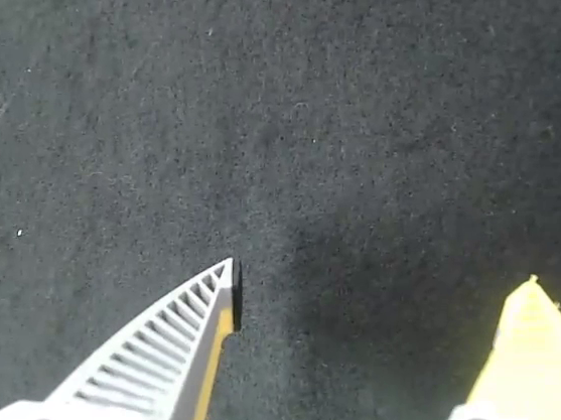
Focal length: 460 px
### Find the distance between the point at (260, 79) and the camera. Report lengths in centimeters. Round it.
Approximately 15 cm.

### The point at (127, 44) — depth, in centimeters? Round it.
It's 17 cm away.

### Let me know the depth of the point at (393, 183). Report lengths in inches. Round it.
About 5 in.

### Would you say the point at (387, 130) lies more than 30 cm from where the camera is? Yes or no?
no

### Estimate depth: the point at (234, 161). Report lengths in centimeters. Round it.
Depth: 15 cm.

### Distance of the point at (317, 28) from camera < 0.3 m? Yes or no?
yes

